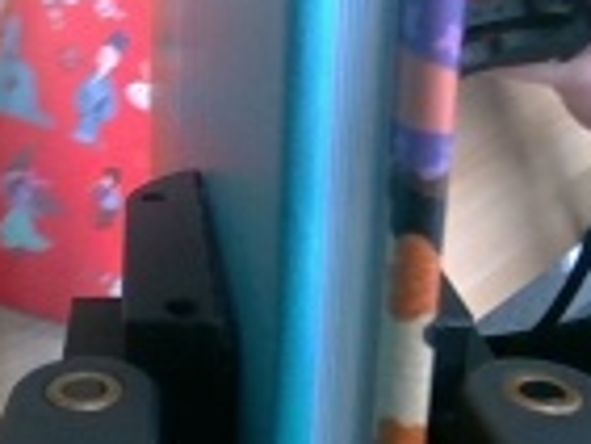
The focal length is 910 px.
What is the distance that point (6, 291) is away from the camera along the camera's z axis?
1.093 ft

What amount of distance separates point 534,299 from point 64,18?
37.7 centimetres

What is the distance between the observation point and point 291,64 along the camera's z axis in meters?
0.06

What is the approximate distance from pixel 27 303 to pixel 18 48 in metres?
0.10

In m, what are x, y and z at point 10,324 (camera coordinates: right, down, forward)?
(-0.113, 0.040, 0.347)

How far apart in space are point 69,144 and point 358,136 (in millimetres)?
303

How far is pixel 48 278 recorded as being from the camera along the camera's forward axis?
0.34 meters

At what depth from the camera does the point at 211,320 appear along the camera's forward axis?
0.08m

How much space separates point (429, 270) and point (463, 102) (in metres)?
0.49

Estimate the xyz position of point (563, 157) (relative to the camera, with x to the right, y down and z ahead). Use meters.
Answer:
(0.167, -0.041, 0.609)

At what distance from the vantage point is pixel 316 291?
0.07 meters

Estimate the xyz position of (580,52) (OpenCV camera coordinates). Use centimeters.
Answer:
(12.9, -7.8, 44.4)

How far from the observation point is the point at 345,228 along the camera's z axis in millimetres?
66

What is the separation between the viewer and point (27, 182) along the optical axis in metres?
0.34

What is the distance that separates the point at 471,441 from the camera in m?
0.08

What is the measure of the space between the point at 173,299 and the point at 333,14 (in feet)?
0.11

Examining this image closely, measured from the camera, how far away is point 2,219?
33.2 centimetres
